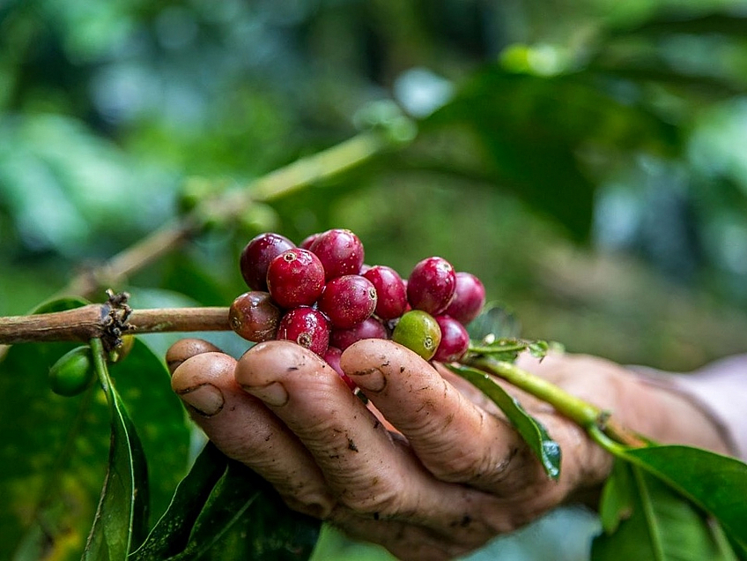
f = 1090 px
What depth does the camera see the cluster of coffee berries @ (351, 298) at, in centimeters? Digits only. 26.8
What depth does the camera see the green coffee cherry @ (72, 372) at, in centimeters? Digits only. 26.8
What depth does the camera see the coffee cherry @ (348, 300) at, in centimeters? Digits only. 26.8
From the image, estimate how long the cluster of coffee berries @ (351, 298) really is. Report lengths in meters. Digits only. 0.059
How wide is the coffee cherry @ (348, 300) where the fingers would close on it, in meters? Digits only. 0.015
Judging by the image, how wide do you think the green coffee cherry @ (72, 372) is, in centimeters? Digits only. 1.0
